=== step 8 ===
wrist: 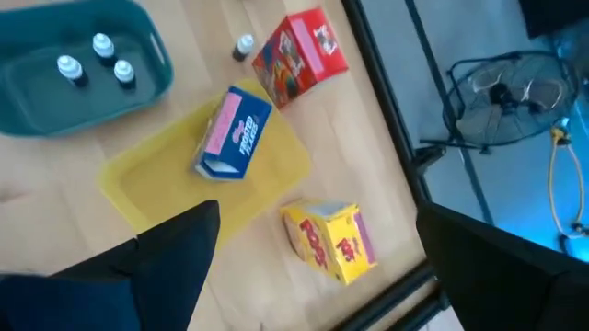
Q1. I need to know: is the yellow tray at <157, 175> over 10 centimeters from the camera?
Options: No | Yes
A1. Yes

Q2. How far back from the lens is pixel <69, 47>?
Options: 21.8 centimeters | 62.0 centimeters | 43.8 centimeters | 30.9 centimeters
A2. 30.9 centimeters

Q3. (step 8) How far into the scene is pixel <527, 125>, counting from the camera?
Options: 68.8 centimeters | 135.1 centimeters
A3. 135.1 centimeters

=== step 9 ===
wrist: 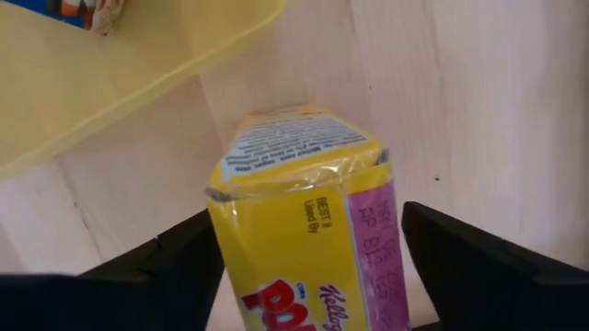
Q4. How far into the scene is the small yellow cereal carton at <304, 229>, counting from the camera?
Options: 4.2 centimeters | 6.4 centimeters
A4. 6.4 centimeters

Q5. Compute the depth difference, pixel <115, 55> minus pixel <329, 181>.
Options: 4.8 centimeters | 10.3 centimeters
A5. 10.3 centimeters

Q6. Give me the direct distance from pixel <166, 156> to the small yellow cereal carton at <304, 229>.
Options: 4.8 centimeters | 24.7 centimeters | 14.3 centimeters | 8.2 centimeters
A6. 14.3 centimeters

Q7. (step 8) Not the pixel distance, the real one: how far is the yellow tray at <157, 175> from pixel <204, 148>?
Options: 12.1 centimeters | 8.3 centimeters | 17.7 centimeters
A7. 12.1 centimeters

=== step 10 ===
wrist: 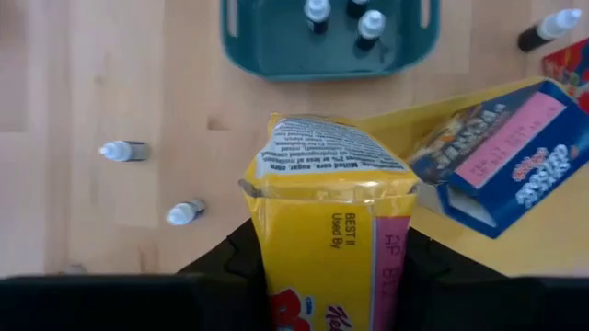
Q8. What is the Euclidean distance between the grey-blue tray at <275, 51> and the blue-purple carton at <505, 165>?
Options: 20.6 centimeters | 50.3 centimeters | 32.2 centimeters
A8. 20.6 centimeters

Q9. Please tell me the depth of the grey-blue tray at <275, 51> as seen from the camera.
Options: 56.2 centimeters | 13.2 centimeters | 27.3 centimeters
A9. 27.3 centimeters

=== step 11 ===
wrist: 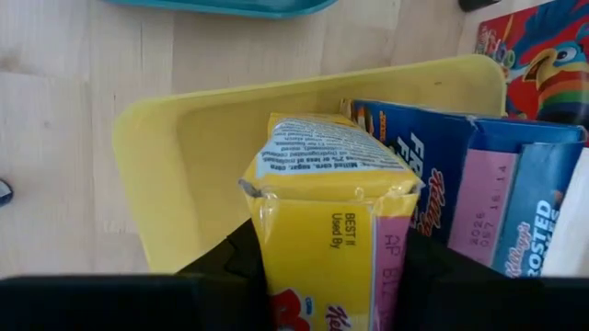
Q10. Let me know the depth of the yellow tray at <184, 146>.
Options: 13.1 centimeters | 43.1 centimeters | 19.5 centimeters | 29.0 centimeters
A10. 19.5 centimeters

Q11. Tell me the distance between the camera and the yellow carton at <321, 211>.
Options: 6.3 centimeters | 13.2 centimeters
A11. 6.3 centimeters

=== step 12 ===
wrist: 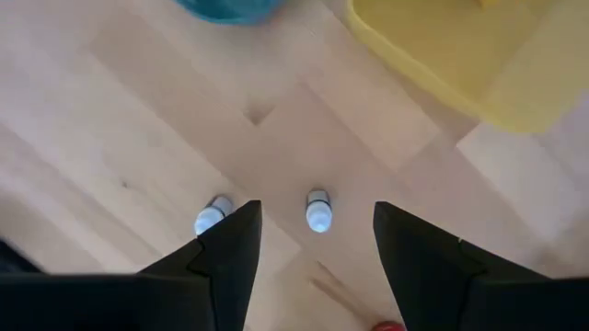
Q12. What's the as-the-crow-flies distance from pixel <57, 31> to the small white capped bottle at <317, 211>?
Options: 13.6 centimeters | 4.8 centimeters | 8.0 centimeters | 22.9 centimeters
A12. 22.9 centimeters

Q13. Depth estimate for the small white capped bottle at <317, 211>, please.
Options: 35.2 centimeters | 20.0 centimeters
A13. 20.0 centimeters

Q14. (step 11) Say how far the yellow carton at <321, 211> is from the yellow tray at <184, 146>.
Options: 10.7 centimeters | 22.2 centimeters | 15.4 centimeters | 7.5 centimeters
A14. 15.4 centimeters

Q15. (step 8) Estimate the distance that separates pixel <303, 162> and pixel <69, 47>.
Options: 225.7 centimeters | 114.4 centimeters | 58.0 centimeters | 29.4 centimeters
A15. 29.4 centimeters

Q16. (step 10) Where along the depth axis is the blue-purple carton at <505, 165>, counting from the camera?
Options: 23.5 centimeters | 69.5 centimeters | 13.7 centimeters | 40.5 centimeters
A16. 13.7 centimeters

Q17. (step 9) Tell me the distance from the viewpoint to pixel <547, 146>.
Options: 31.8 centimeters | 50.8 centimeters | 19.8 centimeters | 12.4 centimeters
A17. 19.8 centimeters

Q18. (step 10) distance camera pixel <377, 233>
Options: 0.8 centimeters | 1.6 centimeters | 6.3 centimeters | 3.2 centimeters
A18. 6.3 centimeters

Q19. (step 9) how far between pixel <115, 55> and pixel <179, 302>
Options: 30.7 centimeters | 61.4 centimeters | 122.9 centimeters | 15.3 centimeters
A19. 15.3 centimeters

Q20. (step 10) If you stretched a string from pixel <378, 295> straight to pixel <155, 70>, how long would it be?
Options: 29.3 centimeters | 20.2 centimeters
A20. 29.3 centimeters

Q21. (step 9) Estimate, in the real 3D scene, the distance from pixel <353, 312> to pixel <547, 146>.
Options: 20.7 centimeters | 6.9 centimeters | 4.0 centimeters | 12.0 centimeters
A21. 20.7 centimeters

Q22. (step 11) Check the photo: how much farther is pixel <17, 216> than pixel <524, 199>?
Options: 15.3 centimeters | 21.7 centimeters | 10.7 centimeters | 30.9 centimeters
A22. 10.7 centimeters

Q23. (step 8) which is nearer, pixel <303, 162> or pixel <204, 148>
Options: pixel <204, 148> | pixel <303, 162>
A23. pixel <204, 148>

